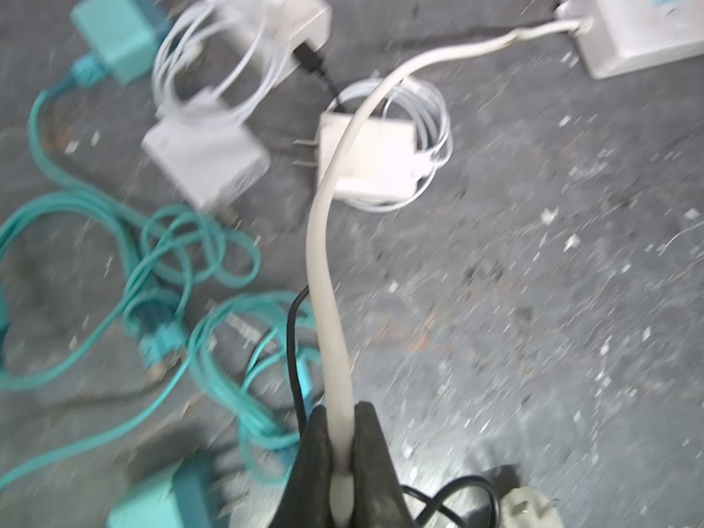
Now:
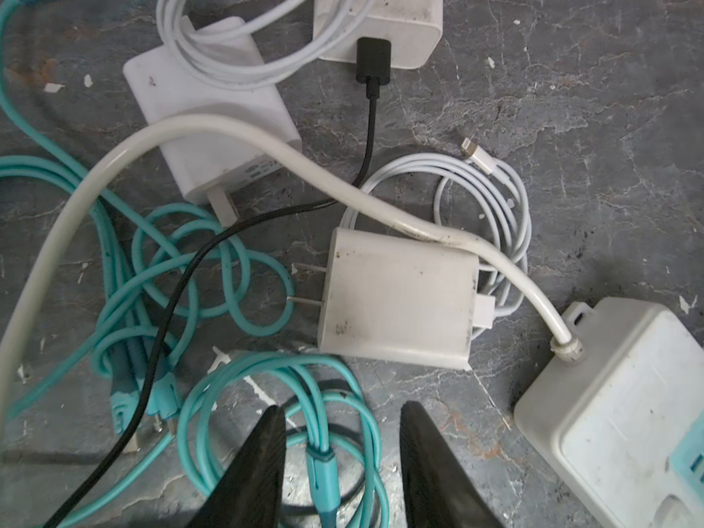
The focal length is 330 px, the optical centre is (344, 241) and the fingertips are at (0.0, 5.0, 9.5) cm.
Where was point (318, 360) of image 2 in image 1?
[282, 295]
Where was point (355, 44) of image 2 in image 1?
[291, 59]
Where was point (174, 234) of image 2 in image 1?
[170, 226]
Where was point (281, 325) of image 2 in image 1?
[255, 275]
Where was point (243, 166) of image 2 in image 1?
[233, 180]
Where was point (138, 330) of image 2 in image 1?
[153, 292]
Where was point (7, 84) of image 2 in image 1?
[40, 150]
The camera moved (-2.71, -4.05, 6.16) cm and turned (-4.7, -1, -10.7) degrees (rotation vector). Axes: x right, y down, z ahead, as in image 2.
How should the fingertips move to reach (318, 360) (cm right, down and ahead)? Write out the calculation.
Same point in image 1: (282, 295)
Lens distortion: small
Without the rotation = (282, 295) rotated by (4.7, 1, 10.7) degrees = (282, 256)
Disparity in y = 256 - 360 = -104 px
Pixels from centre = 256 - 241 = 15 px
Depth = (focal length * move down - pixels from centre * move ahead) / disparity = (330 * (-4.05) - 15 * 6.16) / (-104) = (-1336.5 - 92.4) / (-104) = -1428.9 / (-104) = 13.7 cm
Right of the camera: about -1.1 cm
Down from the camera: about 4.7 cm
From the fingertips = (right, down, depth) - fingertips = (-1.1, 4.7, 13.7) - (0.0, 5.0, 9.5) = (-1.1, -0.3, 4.2) cm
Would the fingertips close on that exact spot? no
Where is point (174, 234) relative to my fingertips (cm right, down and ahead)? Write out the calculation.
Same point in image 1: (170, 226)
Lens distortion: small
Without the rotation = (170, 226) rotated by (4.7, 1, 10.7) degrees = (184, 167)
Disparity in y = 167 - 234 = -67 px
Pixels from centre = 167 - 241 = -74 px
Depth = (focal length * move down - pixels from centre * move ahead) / disparity = (330 * (-4.05) - (-74) * 6.16) / (-67) = (-1336.5 - (-455.84)) / (-67) = -880.66 / (-67) = 13.1 cm
Right of the camera = (x - centre x) * depth / focal length = (174 - 344) * 13.1 / 330 = -6.7 cm
Down from the camera = (y - centre y) * depth / focal length = (234 - 241) * 13.1 / 330 = -0.3 cm
From the fingertips = (right, down, depth) - fingertips = (-6.7, -0.3, 13.1) - (0.0, 5.0, 9.5) = (-6.7, -5.3, 3.6) cm
Would the fingertips close on that exact spot? no
